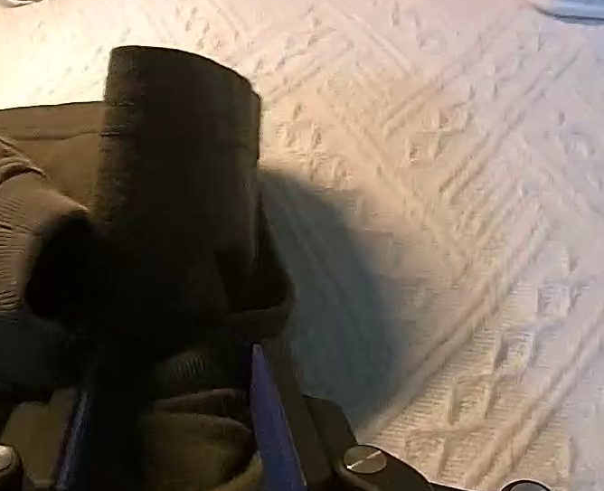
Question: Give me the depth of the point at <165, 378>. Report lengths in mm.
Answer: 112mm.

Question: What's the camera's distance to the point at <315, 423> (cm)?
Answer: 9.2cm.

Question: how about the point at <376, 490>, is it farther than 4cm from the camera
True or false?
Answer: True.

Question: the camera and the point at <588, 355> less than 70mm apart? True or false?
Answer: False.

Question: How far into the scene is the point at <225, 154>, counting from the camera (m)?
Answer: 0.116m.

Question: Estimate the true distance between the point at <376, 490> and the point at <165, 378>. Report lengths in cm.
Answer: 5.4cm.

